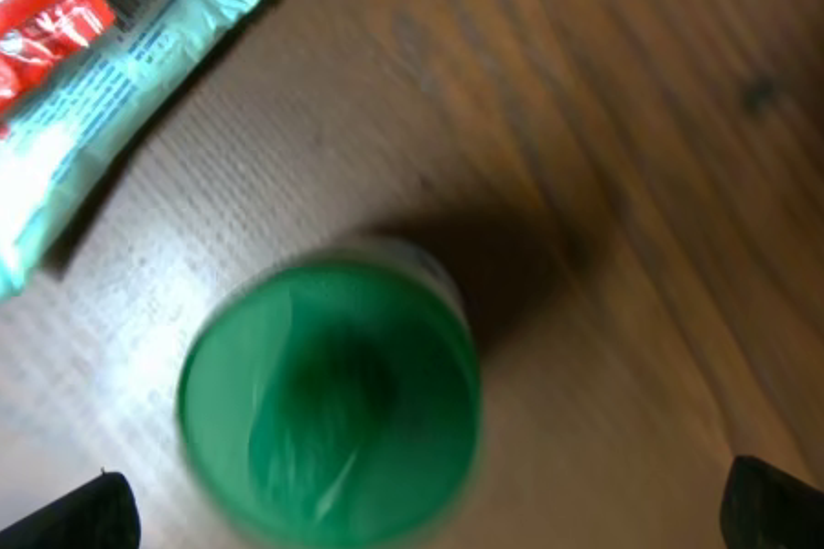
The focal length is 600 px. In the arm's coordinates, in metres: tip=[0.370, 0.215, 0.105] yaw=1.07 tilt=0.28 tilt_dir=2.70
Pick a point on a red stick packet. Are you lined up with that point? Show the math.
Red stick packet: pixel (4, 30)
Going straight down, the gripper lands at: (417, 456)
Gap right in the picture ≈ -0.110 m
Gap up in the picture ≈ 0.095 m
Picture right, in the arm's axes = (cos(yaw), sin(yaw)) = (cos(1.07), sin(1.07)) = (0.480, 0.877)
Picture up, in the arm's axes = (-sin(yaw), cos(yaw)) = (-0.877, 0.480)
Move = gap right · picture right + gap up · picture up = -0.110 · (0.480, 0.877) + 0.095 · (-0.877, 0.480) = (-0.136, -0.051) m
Goal = tip + move = (0.370, 0.215) + (-0.136, -0.051) = (0.234, 0.164) m
Length of the move = √((-0.136)² + (-0.051)²) = 0.145 m
Lined up (within 0.02 m)? 0.145 ≥ 0.02, so no
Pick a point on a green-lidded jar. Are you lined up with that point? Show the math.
Green-lidded jar: pixel (330, 396)
Going straight down, the gripper lands at: (417, 456)
Gap right in the picture ≈ -0.017 m
Gap up in the picture ≈ 0.013 m
Picture right, in the arm's axes = (cos(yaw), sin(yaw)) = (cos(1.07), sin(1.07)) = (0.480, 0.877)
Picture up, in the arm's axes = (-sin(yaw), cos(yaw)) = (-0.877, 0.480)
Move = gap right · picture right + gap up · picture up = -0.017 · (0.480, 0.877) + 0.013 · (-0.877, 0.480) = (-0.020, -0.009) m
Goal = tip + move = (0.370, 0.215) + (-0.020, -0.009) = (0.350, 0.206) m
Length of the move = √((-0.020)² + (-0.009)²) = 0.022 m
Lined up (within 0.02 m)? 0.022 ≥ 0.02, so no
